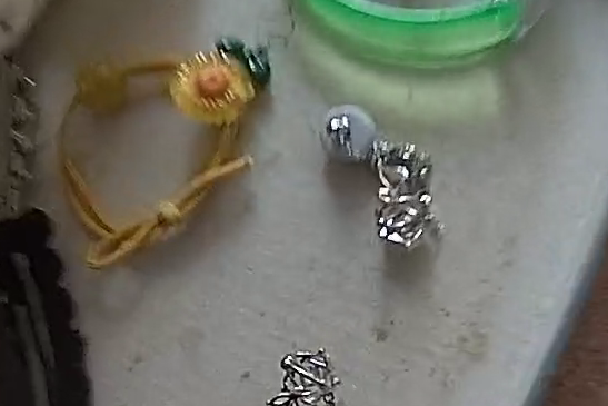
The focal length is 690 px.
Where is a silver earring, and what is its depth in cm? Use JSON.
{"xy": [406, 220], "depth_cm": 14.3}
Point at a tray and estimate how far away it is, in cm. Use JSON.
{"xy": [444, 345], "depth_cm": 14.2}
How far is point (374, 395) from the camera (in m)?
0.146
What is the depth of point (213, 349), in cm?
15.9
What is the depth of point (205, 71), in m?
0.153
